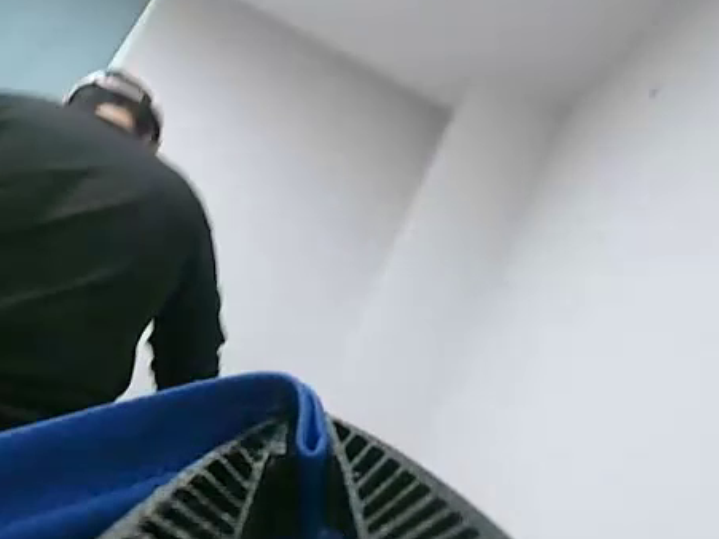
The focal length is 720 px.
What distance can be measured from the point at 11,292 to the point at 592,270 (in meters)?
1.010

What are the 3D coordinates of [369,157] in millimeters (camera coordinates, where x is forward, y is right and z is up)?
(2141, 28, 330)

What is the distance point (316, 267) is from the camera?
200.1 centimetres

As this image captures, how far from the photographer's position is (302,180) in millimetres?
2080

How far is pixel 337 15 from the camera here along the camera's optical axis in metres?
2.164

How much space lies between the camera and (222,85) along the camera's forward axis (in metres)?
2.139

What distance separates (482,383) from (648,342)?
549mm

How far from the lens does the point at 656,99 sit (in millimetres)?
1500

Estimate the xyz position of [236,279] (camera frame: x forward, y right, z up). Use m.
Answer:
(1.953, -0.332, -0.028)

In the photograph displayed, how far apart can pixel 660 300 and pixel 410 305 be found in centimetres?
75.5

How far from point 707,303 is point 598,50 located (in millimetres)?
1058

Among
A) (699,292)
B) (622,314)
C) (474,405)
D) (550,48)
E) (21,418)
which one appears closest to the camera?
(21,418)

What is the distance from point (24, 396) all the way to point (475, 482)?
0.881m

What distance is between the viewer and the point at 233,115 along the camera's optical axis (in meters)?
2.113

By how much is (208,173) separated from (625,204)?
114.9 cm

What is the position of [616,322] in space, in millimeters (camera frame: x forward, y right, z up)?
(1182, 419, -87)

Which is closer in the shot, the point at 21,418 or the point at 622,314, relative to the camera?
the point at 21,418

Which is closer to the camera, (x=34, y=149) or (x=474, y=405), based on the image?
(x=34, y=149)

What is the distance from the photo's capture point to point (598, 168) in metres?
1.608

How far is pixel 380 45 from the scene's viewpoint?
2.176 metres

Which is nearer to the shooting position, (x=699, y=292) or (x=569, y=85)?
(x=699, y=292)

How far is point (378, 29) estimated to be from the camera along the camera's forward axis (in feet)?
7.000

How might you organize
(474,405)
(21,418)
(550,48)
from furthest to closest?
(550,48) → (474,405) → (21,418)
